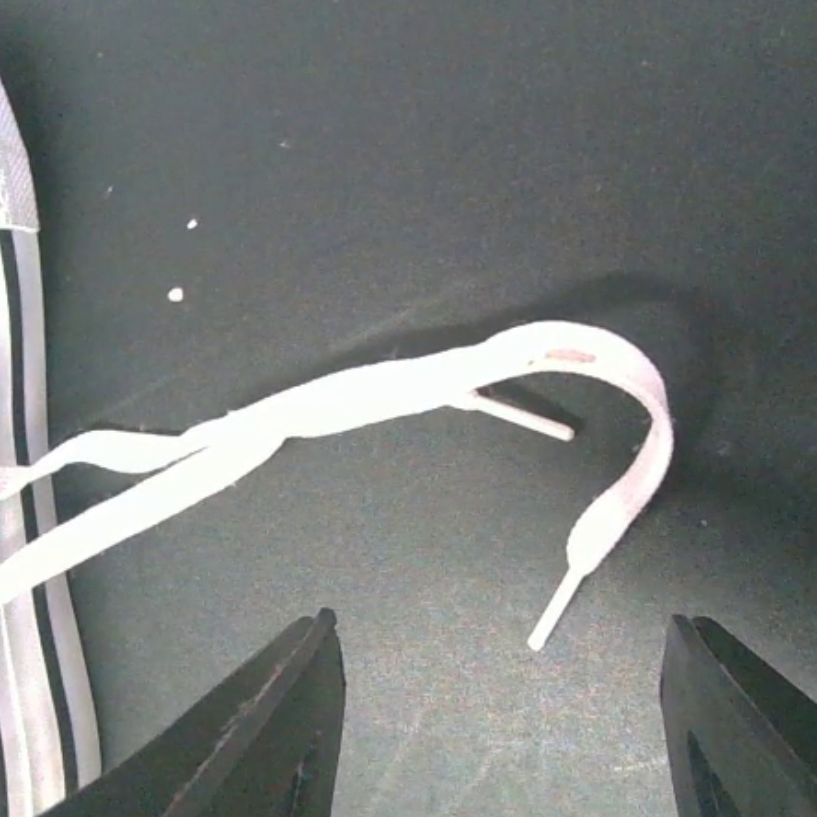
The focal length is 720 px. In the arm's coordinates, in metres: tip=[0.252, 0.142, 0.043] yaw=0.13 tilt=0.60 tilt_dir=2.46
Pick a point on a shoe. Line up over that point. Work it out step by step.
Shoe: at (24, 749)
Spot straight below the gripper: (592, 581)
Error right in the image ≈ -0.143 m
Error up in the image ≈ -0.056 m
Image right, in the arm's axes = (cos(yaw), sin(yaw)) = (cos(0.13), sin(0.13)) = (0.992, 0.130)
Image up, in the arm's axes = (-sin(yaw), cos(yaw)) = (-0.130, 0.992)
Move = error right × image right + error up × image up = -0.143 × (0.992, 0.130) + (-0.056) × (-0.130, 0.992) = (-0.135, -0.074) m
Target = tip + move = (0.252, 0.142) + (-0.135, -0.074) = (0.117, 0.068) m
Length of the move = √((-0.135)² + (-0.074)²) = 0.154 m
Lined up already (within 0.02 m)? 0.154 ≥ 0.02, so no
